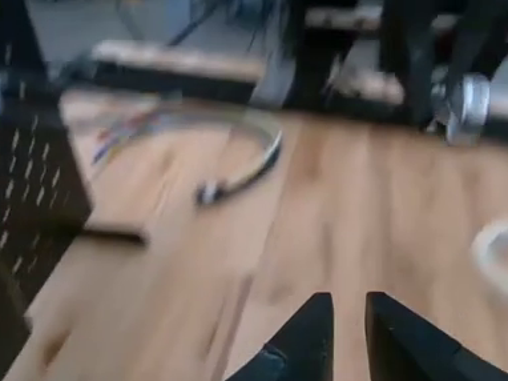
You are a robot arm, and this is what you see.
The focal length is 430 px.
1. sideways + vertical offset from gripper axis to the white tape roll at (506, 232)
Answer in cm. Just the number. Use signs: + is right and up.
20.0, -9.7
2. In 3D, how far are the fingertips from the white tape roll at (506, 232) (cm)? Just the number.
41.6
